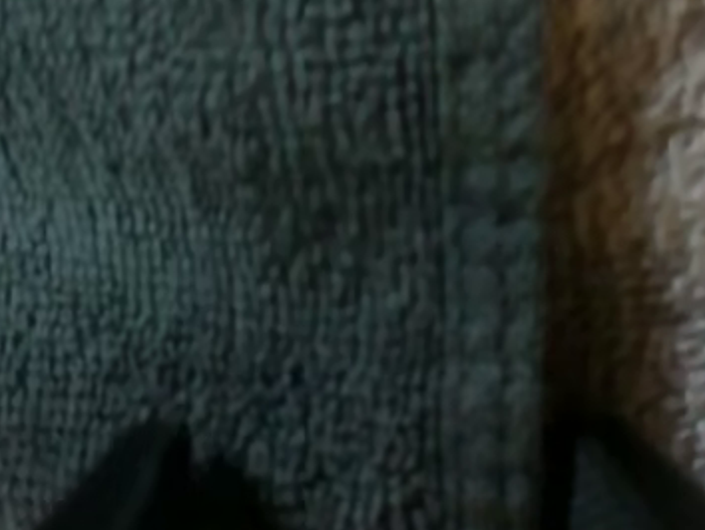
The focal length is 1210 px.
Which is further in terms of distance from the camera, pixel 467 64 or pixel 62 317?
pixel 62 317

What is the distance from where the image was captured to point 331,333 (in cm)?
11.9

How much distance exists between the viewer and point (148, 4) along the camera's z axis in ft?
0.386

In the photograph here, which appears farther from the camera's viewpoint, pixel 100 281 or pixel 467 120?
pixel 100 281

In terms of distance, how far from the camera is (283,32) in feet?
0.371

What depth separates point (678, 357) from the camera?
0.379 feet

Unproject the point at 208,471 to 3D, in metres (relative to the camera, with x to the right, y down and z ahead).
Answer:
(-0.015, 0.022, 0.127)

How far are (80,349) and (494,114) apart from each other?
0.054 m

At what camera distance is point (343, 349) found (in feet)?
0.390

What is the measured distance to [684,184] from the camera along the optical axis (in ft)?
0.362

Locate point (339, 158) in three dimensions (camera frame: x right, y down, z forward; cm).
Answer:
(-0.1, -1.0, 11.4)

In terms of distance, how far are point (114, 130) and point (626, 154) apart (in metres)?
0.051

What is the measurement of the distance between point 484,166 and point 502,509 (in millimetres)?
33

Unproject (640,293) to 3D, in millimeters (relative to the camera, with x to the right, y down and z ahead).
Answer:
(27, 3, 115)

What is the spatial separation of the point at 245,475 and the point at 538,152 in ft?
0.148

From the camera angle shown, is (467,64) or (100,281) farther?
(100,281)

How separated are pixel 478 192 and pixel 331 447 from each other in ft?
0.099

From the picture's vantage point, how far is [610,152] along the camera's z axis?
112mm

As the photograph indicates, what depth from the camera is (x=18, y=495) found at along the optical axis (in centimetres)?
13.9

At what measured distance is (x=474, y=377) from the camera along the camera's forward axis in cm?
11.4

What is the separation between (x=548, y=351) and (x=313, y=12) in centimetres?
4.0
